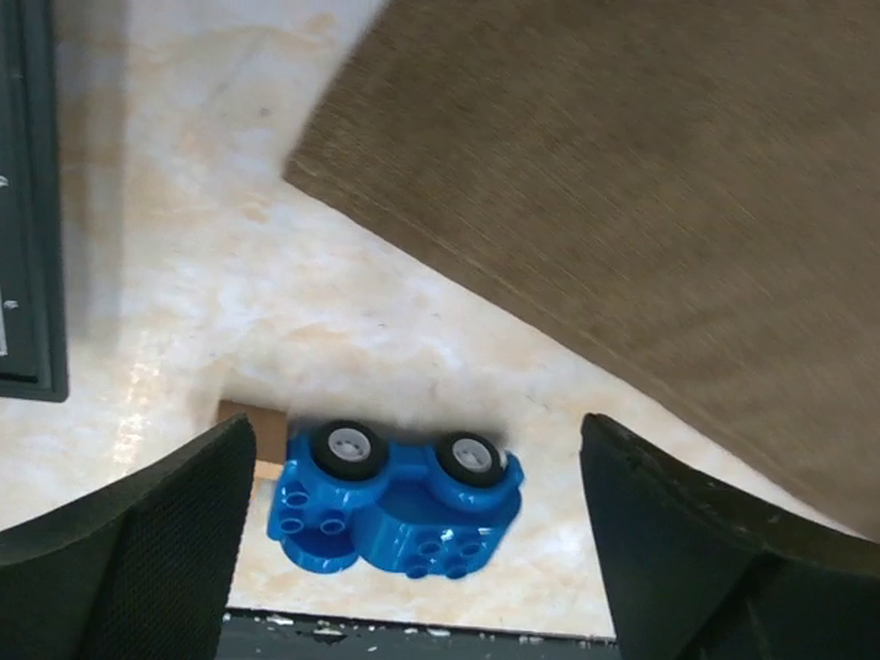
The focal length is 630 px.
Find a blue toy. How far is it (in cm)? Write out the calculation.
Pixel: (409, 508)
Edges: (277, 491), (516, 515)
Size in pixels = sqrt((516 - 277)^2 + (515 - 491)^2) = 240 px
Physical size: about 9.0 cm
Distance = focal length * physical size / size in pixels = 630 * 9.0 / 240 = 23.6 cm
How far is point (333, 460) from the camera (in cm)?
22.2
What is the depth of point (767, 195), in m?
0.199
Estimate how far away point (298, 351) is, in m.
0.213
